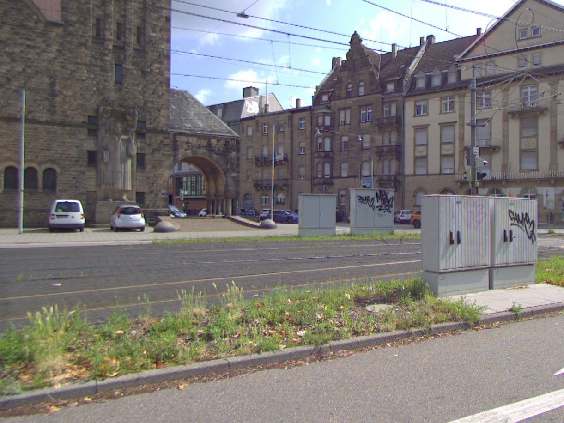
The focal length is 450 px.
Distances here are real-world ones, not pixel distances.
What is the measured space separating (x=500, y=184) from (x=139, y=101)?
37.4m

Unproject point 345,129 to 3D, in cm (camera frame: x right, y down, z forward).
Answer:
(888, -1087, 6229)

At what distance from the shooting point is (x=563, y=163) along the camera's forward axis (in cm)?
4375

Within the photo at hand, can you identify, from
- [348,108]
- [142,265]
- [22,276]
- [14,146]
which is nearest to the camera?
[22,276]

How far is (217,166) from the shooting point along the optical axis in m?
37.8

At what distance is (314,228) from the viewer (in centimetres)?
1960

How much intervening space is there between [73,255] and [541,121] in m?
47.6

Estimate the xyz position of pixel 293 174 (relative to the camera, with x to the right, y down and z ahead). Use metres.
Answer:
(1.86, -5.39, 68.79)

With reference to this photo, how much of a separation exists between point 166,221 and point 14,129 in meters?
11.8

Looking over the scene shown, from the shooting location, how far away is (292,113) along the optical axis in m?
68.8

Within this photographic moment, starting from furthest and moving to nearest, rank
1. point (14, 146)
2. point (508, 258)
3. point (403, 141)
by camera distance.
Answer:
1. point (403, 141)
2. point (14, 146)
3. point (508, 258)

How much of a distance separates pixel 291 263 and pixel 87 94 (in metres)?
28.3

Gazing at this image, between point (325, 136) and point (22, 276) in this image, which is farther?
point (325, 136)

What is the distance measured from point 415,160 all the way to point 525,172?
531 inches

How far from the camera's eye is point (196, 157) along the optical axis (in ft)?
135

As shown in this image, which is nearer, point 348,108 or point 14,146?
point 14,146

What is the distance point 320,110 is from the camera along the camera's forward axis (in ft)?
210

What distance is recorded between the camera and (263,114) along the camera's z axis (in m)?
72.3

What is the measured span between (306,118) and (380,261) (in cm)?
5828

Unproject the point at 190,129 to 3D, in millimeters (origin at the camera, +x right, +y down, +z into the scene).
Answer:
(-6884, -6073, 36107)

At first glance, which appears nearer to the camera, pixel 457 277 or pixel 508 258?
pixel 457 277

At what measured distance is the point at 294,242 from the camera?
15815mm

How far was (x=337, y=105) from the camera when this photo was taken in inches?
2476
